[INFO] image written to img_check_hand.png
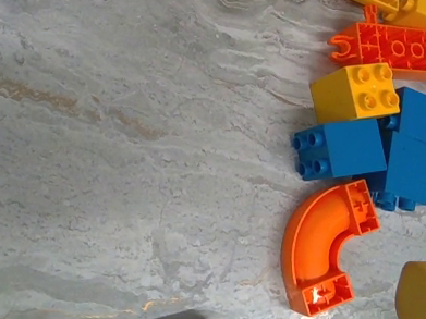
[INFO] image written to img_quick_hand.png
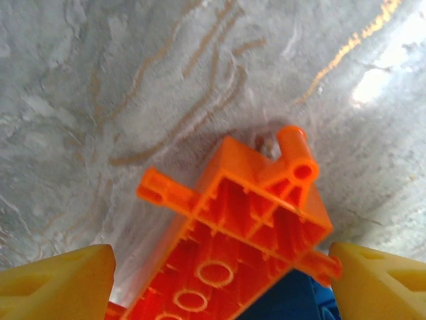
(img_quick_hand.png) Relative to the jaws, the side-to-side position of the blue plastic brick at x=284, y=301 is 0.9 inches right.
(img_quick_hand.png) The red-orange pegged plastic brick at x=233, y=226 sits 1.3 inches from the gripper's fingertips.
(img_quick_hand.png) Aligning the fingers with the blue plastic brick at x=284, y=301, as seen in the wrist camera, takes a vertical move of 0.6 inches down.
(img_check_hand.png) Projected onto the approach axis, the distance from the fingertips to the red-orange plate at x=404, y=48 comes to 8.7 inches.
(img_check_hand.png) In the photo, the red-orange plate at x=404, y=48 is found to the right of the gripper.
